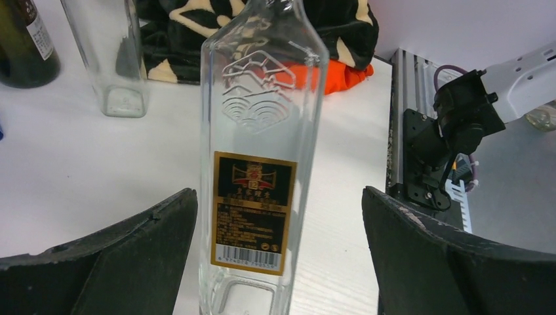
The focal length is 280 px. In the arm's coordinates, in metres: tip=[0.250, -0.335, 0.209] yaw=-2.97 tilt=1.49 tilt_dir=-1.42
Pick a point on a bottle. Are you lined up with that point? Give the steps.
Bottle: pixel (29, 62)
Spot straight below the gripper: (278, 193)
Offset right in the picture ≈ -0.266 m
Offset up in the picture ≈ 0.211 m
Picture right, in the arm's axes = (cos(yaw), sin(yaw)) = (cos(-2.97), sin(-2.97)) = (-0.985, -0.171)
Picture up, in the arm's axes = (-sin(yaw), cos(yaw)) = (0.171, -0.985)
Move = offset right * picture right + offset up * picture up = -0.266 * (-0.985, -0.171) + 0.211 * (0.171, -0.985) = (0.298, -0.162) m
Target = tip + move = (0.250, -0.335) + (0.298, -0.162) = (0.548, -0.497) m
Length of the move = sqrt(0.298^2 + (-0.162)^2) = 0.339 m
Lined up (within 0.02 m)? 0.339 >= 0.02, so no
